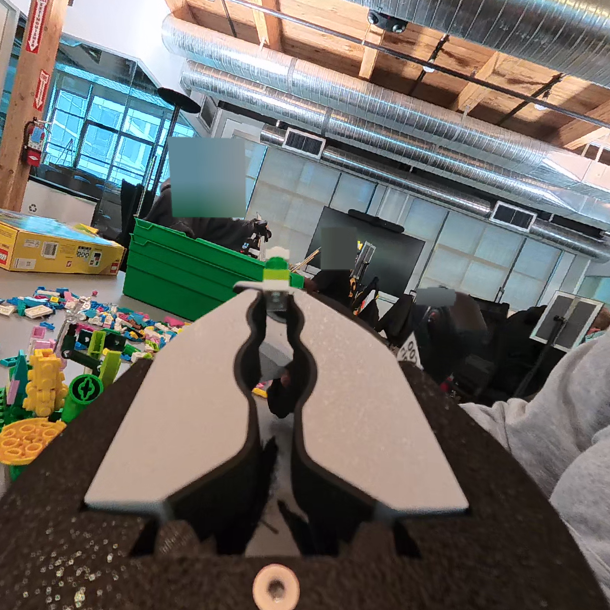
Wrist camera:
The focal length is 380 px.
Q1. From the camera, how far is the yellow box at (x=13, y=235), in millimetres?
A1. 508 mm.

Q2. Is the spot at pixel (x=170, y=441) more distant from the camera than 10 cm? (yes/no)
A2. No.

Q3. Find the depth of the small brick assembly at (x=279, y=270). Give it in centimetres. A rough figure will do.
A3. 13 cm.

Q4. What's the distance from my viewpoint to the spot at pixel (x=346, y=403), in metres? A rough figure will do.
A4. 0.08 m.

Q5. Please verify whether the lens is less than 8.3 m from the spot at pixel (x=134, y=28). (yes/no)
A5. Yes.

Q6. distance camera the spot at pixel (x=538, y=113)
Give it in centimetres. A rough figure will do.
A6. 465 cm.

